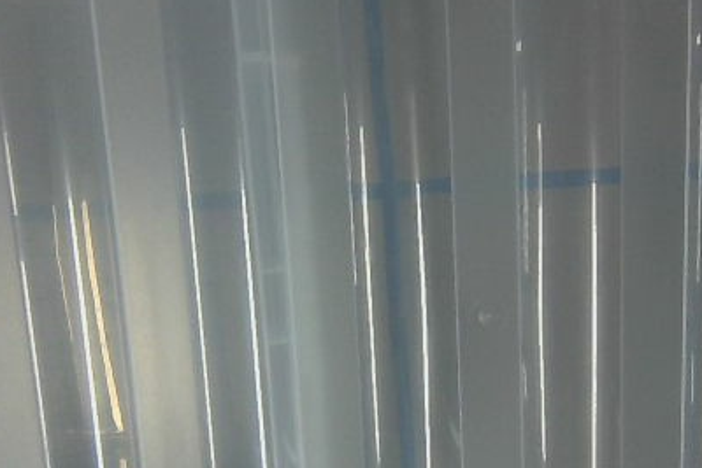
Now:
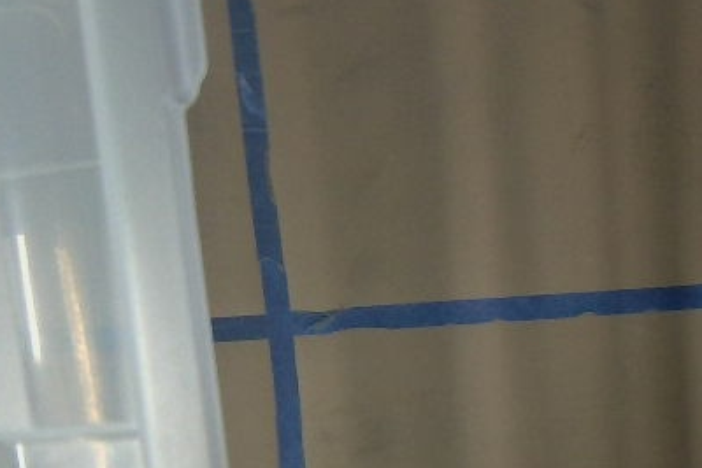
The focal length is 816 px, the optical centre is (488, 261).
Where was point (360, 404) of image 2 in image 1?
[439, 246]
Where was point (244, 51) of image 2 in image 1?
[366, 0]
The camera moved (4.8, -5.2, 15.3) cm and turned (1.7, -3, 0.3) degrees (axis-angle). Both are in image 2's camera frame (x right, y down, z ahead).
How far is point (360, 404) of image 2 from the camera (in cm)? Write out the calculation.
Match in image 1: (439, 246)
Lens distortion: small
Without the rotation = (439, 246) rotated by (-1.7, 3, -0.3) degrees = (482, 270)
Parallax in y = 270 − 404 = -134 px
Pixels from centre = 270 − 261 = 9 px
Depth = (focal length × move down − pixels from centre × move ahead) ÷ parallax = (816 × (-5.2) − 9 × 15.3) ÷ (-134) = (-4243.2 − 137.7) ÷ (-134) = -4380.9 ÷ (-134) = 32.7 cm
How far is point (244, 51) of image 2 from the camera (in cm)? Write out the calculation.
Match in image 1: (366, 0)
Lens distortion: small
Without the rotation = (366, 0) rotated by (-1.7, 3, -0.3) degrees = (409, 29)
Parallax in x = 409 − 244 = 165 px
Pixels from centre = 409 − 488 = -79 px
Depth = (focal length × move right − pixels from centre × move ahead) ÷ parallax = (816 × 4.8 − (-79) × 15.3) ÷ 165 = (3916.8 − (-1208.7)) ÷ 165 = 5125.5 ÷ 165 = 31.1 cm
